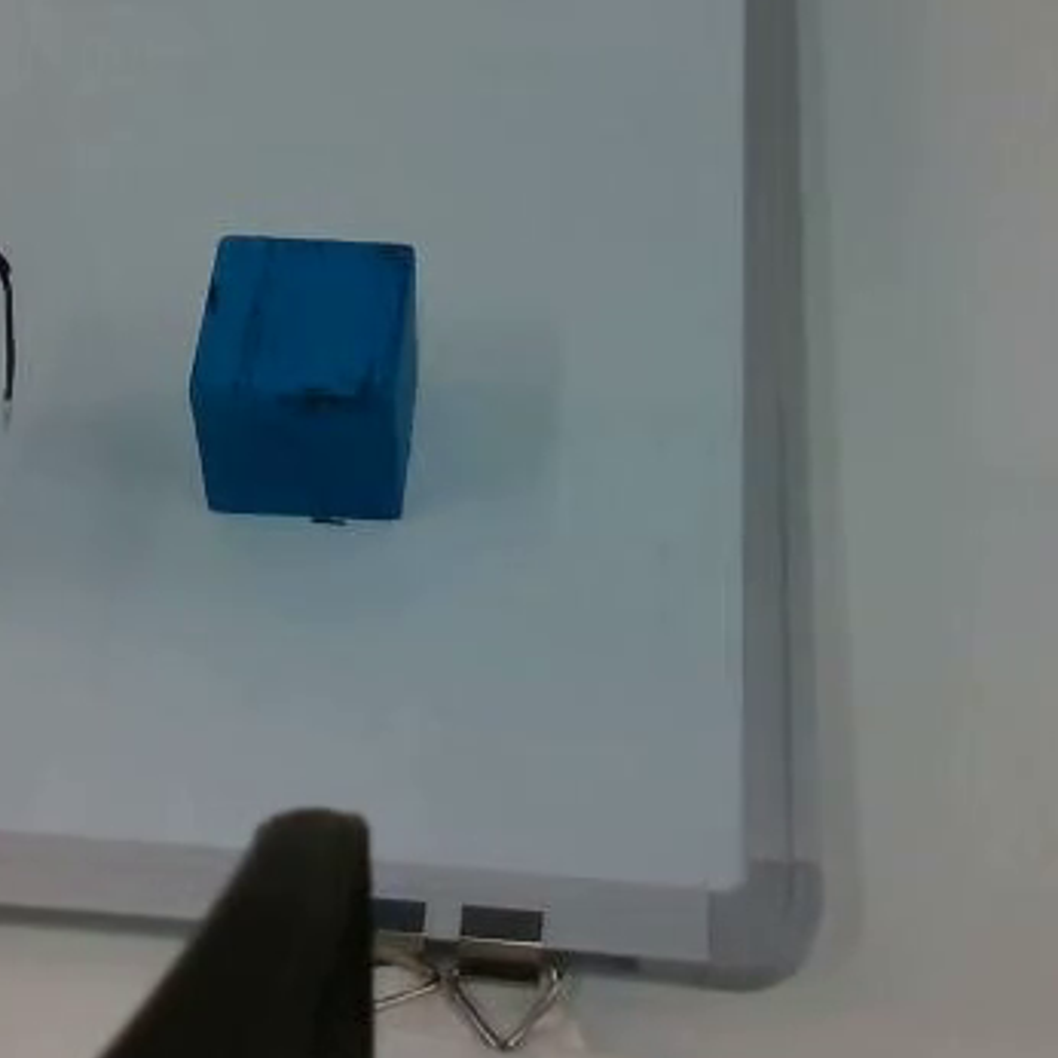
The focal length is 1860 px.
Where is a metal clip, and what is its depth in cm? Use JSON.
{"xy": [499, 980], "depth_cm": 39.0}
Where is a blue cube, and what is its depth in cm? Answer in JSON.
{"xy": [307, 380], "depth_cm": 42.3}
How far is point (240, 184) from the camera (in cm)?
54.0
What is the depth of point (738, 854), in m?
0.40
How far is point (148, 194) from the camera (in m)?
0.54
